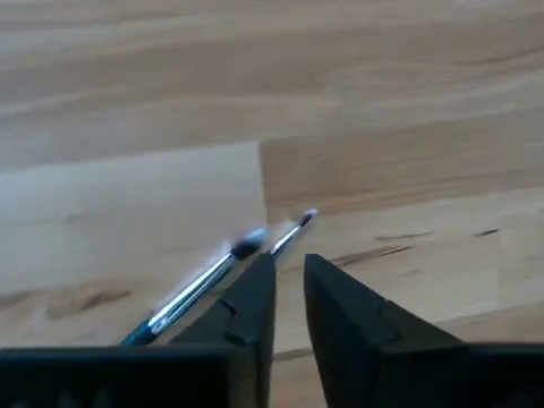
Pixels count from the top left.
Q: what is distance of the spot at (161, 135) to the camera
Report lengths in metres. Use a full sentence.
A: The range from the camera to the spot at (161, 135) is 0.131 m.
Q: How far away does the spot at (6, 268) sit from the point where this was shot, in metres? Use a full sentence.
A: The camera sees the spot at (6, 268) at a depth of 0.129 m.
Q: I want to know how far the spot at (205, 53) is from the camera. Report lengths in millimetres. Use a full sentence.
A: Along the camera's viewing axis, the spot at (205, 53) is 129 mm out.
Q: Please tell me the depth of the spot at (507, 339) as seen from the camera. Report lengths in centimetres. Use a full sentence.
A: The spot at (507, 339) appears at a camera distance of 17.7 cm.
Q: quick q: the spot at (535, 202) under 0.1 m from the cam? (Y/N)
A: N
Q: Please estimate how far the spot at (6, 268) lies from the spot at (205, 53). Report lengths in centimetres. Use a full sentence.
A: The direct distance between the spot at (6, 268) and the spot at (205, 53) works out to 10.6 cm.
